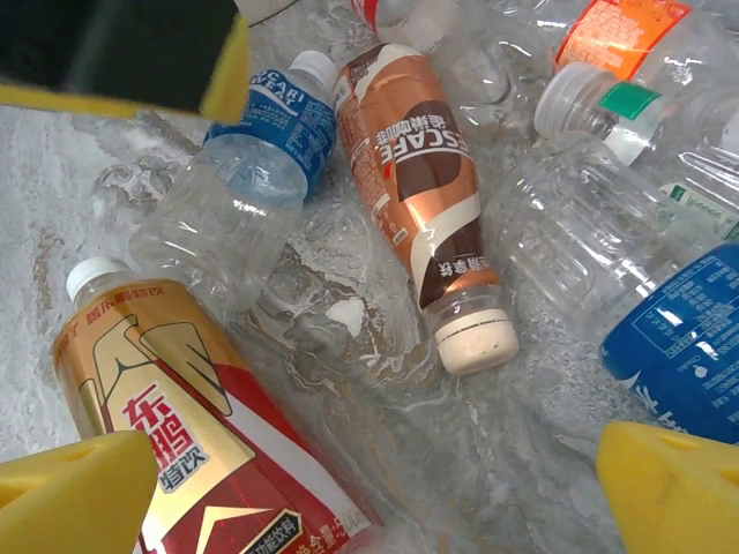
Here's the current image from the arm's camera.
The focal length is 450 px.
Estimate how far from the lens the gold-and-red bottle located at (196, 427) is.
Relative to the camera, the gold-and-red bottle located at (196, 427) sits at a depth of 5.7 inches.
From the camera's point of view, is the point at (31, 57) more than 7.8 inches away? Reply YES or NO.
NO
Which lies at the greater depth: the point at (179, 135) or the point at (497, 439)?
As for the point at (179, 135) and the point at (497, 439), the farther away is the point at (179, 135).
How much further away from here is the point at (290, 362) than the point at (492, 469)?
Relative to the camera, the point at (290, 362) is deeper than the point at (492, 469) by 1.6 inches.
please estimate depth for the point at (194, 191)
The point at (194, 191) lies at roughly 8.3 inches from the camera.
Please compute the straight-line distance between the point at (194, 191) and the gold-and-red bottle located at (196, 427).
A straight line from the point at (194, 191) to the gold-and-red bottle located at (196, 427) would be 4.5 inches long.
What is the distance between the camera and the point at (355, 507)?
Relative to the camera, the point at (355, 507) sits at a depth of 5.3 inches.
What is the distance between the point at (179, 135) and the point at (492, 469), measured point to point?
The segment joining the point at (179, 135) and the point at (492, 469) has a length of 11.8 inches.
